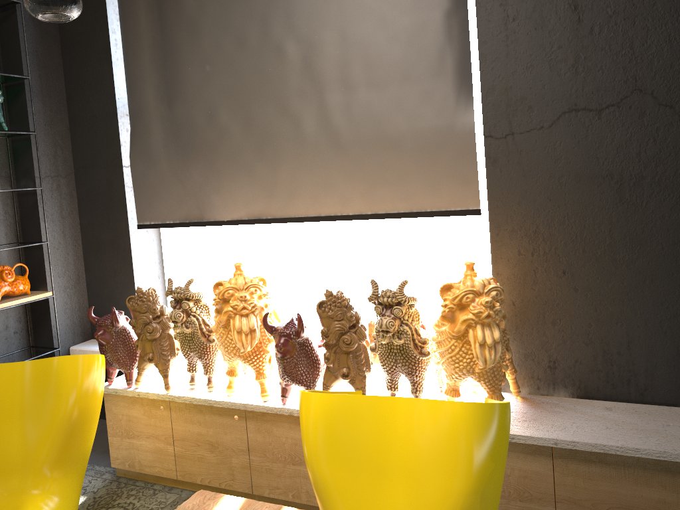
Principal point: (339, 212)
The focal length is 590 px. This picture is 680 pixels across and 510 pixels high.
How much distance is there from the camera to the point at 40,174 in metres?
3.60

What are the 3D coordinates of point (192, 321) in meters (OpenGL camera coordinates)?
(-0.70, -0.52, -2.81)

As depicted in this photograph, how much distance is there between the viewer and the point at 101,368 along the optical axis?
8.33 ft

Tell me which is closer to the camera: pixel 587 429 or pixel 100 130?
pixel 587 429

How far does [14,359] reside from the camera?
3.69m

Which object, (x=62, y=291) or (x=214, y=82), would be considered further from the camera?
(x=62, y=291)

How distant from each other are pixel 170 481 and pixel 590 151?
2.59 meters

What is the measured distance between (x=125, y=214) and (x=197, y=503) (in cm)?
203

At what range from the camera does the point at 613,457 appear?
6.87 ft

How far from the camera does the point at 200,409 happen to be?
113 inches

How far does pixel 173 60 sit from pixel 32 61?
0.97 m

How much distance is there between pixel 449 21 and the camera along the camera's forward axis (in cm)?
281

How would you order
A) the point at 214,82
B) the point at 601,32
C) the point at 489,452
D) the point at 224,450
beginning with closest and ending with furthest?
the point at 489,452 → the point at 601,32 → the point at 224,450 → the point at 214,82

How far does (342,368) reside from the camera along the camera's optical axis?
2.48 m

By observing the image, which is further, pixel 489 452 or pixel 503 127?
pixel 503 127

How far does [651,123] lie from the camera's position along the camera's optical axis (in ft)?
7.52

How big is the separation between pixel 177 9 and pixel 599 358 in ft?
9.45

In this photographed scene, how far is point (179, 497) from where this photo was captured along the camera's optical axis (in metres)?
2.93

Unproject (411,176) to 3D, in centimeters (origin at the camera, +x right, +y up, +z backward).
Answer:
(36, 18, -295)

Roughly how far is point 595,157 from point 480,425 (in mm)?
1299

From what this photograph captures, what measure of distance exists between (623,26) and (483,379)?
1.48 m

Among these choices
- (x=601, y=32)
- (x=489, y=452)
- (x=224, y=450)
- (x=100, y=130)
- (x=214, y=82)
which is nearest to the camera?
(x=489, y=452)

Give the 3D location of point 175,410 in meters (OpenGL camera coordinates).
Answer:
(-0.82, -0.99, -2.94)
